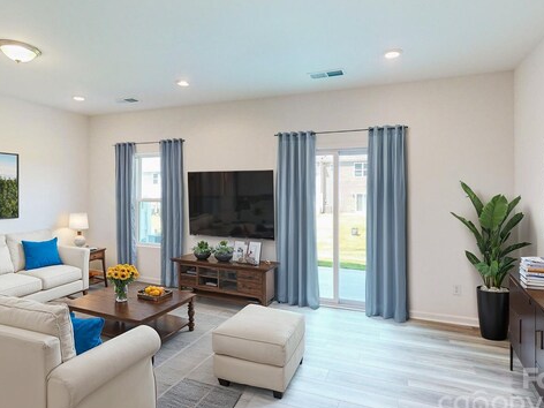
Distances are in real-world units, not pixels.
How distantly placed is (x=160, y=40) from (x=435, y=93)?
299 centimetres

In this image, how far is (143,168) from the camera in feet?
19.0

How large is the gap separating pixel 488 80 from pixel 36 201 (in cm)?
617

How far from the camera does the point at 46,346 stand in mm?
1708

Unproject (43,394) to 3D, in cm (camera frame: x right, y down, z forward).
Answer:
(-109, 91, 172)

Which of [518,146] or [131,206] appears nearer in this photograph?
[518,146]

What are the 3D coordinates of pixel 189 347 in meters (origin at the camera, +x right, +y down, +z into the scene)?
(-0.79, 1.37, 3.42)

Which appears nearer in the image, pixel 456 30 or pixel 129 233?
pixel 456 30

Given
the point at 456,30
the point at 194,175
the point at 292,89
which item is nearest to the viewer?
the point at 456,30

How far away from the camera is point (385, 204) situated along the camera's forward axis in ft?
13.5

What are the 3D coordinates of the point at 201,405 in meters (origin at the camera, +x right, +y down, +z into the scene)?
(-0.50, 1.41, 2.52)

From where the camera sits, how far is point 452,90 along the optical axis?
12.7 ft

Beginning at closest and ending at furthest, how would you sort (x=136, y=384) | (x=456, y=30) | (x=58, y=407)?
(x=58, y=407) < (x=136, y=384) < (x=456, y=30)

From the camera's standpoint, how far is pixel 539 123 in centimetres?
304

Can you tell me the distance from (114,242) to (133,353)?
4298 mm

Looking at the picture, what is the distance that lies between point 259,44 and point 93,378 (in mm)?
2700

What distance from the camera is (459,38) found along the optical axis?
2.89 m

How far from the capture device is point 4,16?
8.25 feet

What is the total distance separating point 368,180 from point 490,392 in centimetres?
234

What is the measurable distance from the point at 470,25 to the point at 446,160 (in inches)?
63.2

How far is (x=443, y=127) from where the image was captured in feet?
12.9

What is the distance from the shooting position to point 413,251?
412 cm
